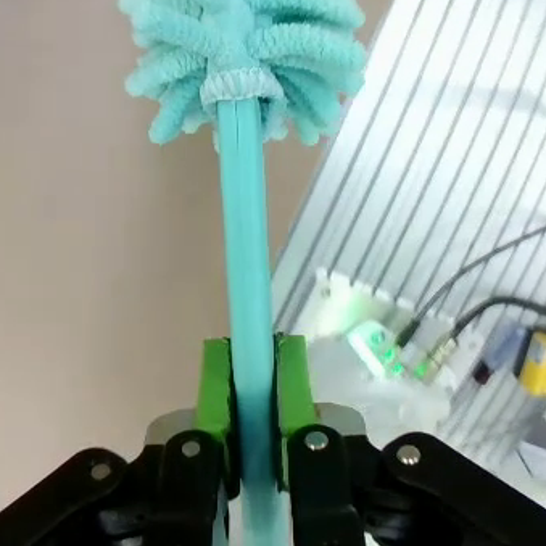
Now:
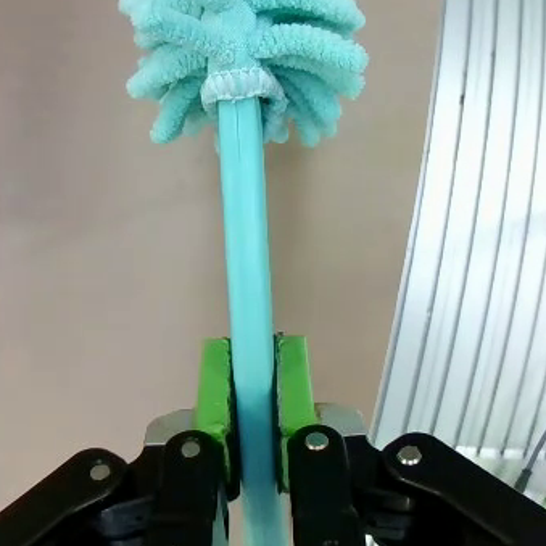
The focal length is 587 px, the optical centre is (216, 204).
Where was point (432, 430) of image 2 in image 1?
[336, 257]
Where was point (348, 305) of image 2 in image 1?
hidden
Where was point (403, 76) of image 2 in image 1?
out of view
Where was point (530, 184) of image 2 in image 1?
[480, 59]
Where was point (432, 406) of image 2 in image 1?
[341, 234]
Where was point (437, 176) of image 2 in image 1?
[395, 24]
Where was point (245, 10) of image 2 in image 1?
moved
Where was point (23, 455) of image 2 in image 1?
out of view
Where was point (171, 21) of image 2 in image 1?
moved
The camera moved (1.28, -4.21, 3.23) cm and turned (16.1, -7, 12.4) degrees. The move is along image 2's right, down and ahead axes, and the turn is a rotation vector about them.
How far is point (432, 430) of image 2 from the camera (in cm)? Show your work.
Match in image 1: (336, 257)
Lens distortion: too large to triangulate
Depth by eye ~ 54.2 cm
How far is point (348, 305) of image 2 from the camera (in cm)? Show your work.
Match in image 1: hidden, so can't triangulate
Depth by eye ~ 40.8 cm
